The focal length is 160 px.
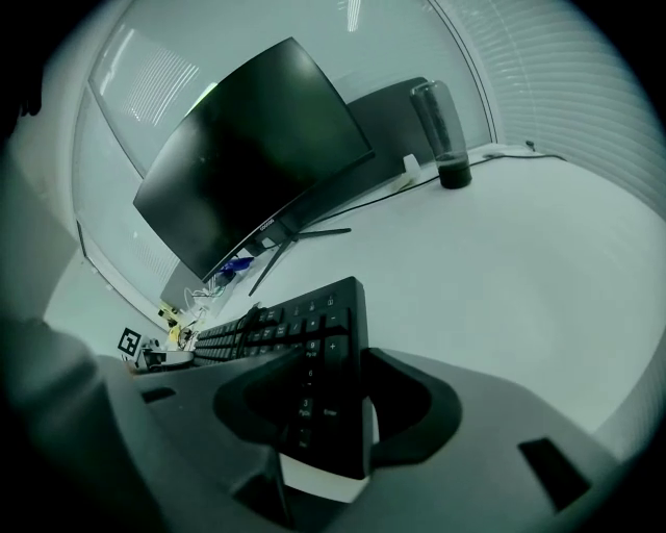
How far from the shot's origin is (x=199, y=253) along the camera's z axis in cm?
37.8

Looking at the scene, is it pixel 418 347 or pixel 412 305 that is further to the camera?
pixel 412 305

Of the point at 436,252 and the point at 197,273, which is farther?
the point at 197,273

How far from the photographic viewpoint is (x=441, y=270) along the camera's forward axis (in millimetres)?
173

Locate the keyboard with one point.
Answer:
(303, 343)

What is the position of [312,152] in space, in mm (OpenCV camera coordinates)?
(-47, -256, 297)

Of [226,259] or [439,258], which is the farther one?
[226,259]

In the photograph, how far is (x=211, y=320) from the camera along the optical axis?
1.575ft

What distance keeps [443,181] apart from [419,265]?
0.22 metres

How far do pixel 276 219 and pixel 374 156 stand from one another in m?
0.28

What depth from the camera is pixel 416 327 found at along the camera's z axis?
15.0cm

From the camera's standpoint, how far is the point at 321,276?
0.30m

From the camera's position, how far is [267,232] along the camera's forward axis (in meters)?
0.53

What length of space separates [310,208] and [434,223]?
0.36m

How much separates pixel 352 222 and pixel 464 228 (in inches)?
9.61

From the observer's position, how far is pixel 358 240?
1.015 ft

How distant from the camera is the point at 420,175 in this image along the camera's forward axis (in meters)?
0.35

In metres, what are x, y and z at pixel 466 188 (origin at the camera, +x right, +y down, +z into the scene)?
(0.257, -0.156, 0.232)
